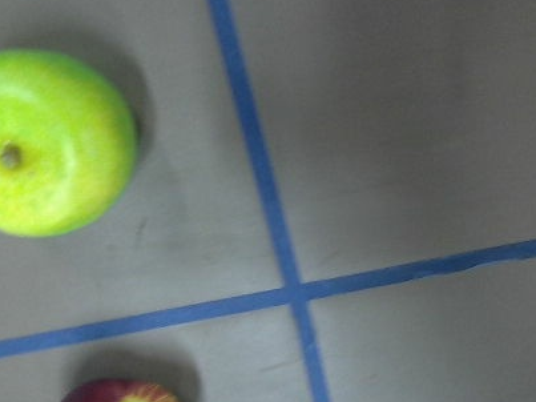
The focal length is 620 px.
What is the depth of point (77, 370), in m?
0.331
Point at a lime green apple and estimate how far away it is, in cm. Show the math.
Pixel: (31, 139)
Endpoints: (29, 49), (29, 236)
Apparent size = 236 - 49 = 187 px
Real size: about 7.6 cm
Distance = focal length * real size / apparent size = 620 * 7.6 / 187 = 25.2 cm
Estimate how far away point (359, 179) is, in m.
0.301
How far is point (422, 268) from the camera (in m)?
0.317
